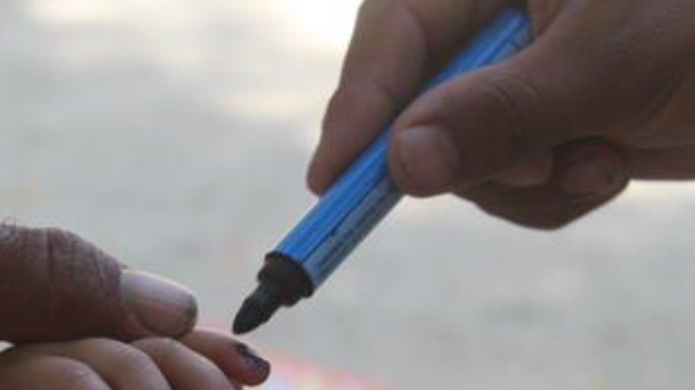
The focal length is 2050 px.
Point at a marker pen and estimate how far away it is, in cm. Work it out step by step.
Pixel: (357, 196)
Endpoints: (238, 331), (519, 14)
Size in the image = √((519 − 238)² + (331 − 14)²) = 424 px
Actual size ≈ 10.3 cm
Depth = focal length × actual size ÷ size in the image = 2050 × 10.3 ÷ 424 = 49.8 cm
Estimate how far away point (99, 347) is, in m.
0.476
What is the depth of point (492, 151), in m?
0.523
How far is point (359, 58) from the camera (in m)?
0.558
